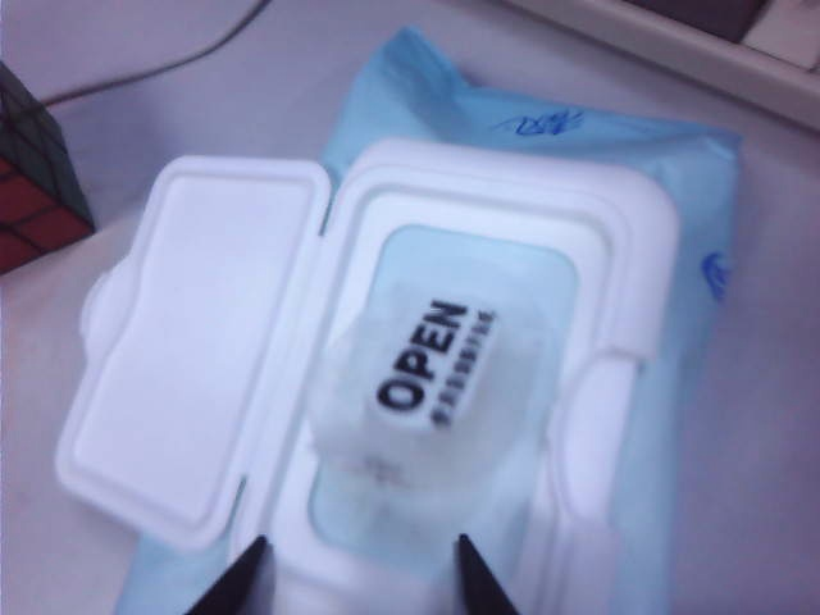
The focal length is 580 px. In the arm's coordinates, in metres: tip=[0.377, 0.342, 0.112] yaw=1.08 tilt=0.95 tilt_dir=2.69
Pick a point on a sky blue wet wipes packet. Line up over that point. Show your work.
Sky blue wet wipes packet: at (538, 142)
Where the gripper would land: (383, 537)
Offset right in the image: about 0.040 m
Offset up in the image: about 0.109 m
Image right, in the arm's axes = (cos(yaw), sin(yaw)) = (cos(1.08), sin(1.08)) = (0.471, 0.882)
Image up, in the arm's axes = (-sin(yaw), cos(yaw)) = (-0.882, 0.471)
Move = offset right * image right + offset up * image up = 0.040 * (0.471, 0.882) + 0.109 * (-0.882, 0.471) = (-0.077, 0.087) m
Target = tip + move = (0.377, 0.342) + (-0.077, 0.087) = (0.300, 0.429) m
Distance to move = sqrt((-0.077)^2 + 0.087^2) = 0.116 m
Lined up before the move (within 0.02 m)? 0.116 >= 0.02, so no
